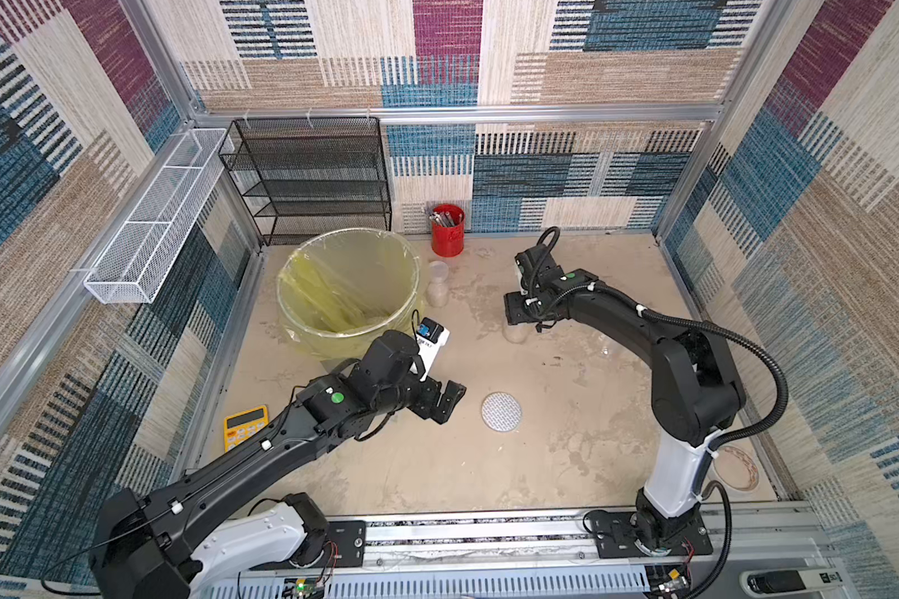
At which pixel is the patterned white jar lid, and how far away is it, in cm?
(501, 411), 89.3 cm
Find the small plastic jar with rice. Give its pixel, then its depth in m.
(436, 293), 1.042 m
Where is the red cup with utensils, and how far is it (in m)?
(447, 220), 1.058 m
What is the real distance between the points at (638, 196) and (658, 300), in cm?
30.0
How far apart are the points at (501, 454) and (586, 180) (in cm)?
73.4
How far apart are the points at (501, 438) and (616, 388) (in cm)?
28.6
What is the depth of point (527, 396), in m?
0.921
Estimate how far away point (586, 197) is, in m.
1.184
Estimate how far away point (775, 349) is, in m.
0.855
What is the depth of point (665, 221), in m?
1.214
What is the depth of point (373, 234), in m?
0.859
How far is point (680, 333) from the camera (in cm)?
53.4
